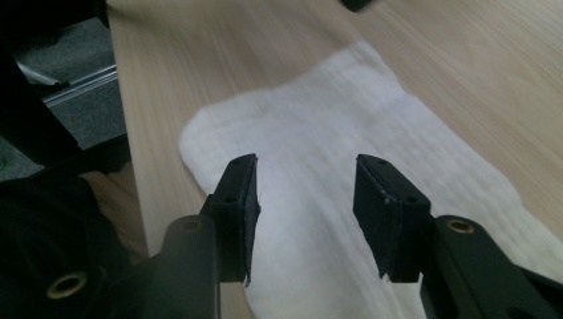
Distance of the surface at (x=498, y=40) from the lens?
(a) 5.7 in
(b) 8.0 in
b
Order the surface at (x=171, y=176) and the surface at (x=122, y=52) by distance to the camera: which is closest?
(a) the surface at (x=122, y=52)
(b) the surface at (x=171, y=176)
b
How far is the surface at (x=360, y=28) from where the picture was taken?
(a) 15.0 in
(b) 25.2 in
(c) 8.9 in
c
